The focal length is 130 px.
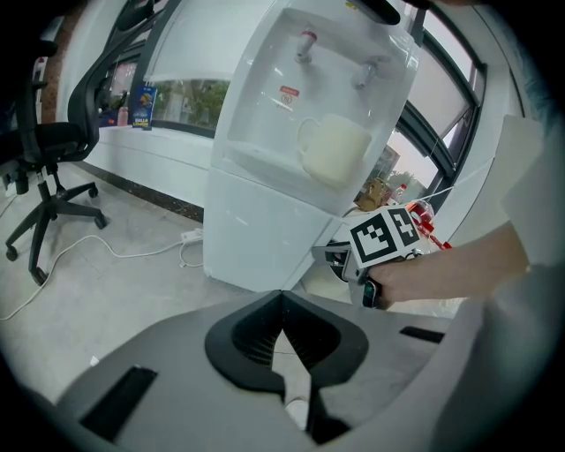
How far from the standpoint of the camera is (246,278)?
0.41 meters

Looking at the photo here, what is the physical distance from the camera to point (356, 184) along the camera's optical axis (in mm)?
235

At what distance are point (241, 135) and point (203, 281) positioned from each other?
478 millimetres

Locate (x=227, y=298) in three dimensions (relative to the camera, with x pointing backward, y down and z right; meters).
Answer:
(-0.412, 0.255, -0.190)

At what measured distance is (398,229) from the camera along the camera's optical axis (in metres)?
0.14

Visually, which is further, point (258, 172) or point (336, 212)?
point (336, 212)

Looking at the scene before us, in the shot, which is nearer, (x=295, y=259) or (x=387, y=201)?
(x=295, y=259)

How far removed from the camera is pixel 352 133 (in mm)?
143

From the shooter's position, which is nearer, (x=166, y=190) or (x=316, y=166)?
(x=316, y=166)

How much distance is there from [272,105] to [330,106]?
0.345 feet

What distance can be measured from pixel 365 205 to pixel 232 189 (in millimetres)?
594

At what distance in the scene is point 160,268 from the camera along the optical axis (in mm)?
383

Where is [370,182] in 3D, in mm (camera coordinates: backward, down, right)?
(-540, -201, 409)

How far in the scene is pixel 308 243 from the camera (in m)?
0.31

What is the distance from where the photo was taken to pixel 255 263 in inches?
14.41

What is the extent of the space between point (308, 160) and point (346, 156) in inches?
2.25

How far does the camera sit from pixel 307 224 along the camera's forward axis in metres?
0.29
